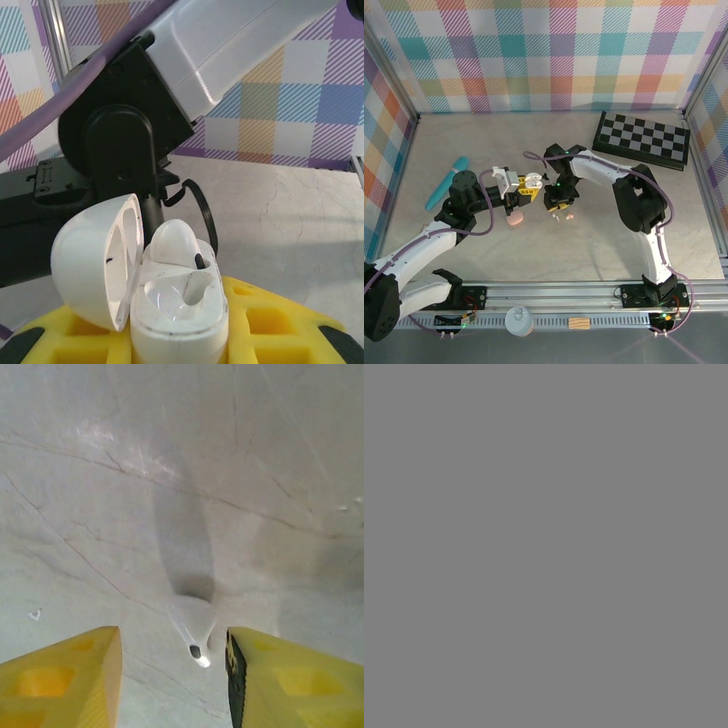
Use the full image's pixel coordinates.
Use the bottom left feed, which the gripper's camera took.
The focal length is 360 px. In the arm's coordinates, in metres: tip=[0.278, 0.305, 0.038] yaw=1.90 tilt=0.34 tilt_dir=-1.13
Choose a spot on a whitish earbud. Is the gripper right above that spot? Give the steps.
Whitish earbud: at (194, 632)
Going straight down, the gripper lands at: (199, 582)
Offset right in the image: about -0.001 m
Offset up in the image: about -0.018 m
Image right, in the arm's axes = (cos(yaw), sin(yaw)) = (cos(1.90), sin(1.90)) = (-0.323, 0.946)
Image up, in the arm's axes = (-sin(yaw), cos(yaw)) = (-0.946, -0.323)
Move = offset right * image right + offset up * image up = -0.001 * (-0.323, 0.946) + (-0.018) * (-0.946, -0.323) = (0.017, 0.005) m
Target = tip + move = (0.278, 0.305) + (0.017, 0.005) = (0.295, 0.310) m
Distance to move = sqrt(0.017^2 + 0.005^2) = 0.018 m
Lined up (within 0.02 m)? 0.018 < 0.02, so yes
